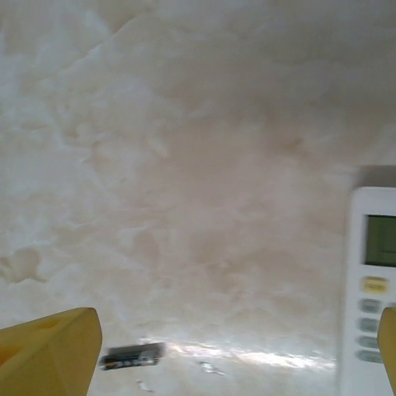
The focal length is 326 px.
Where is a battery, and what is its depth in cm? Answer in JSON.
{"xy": [130, 357], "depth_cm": 21.9}
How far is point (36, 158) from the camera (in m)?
0.236
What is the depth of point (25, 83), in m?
0.234
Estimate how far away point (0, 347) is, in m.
0.070
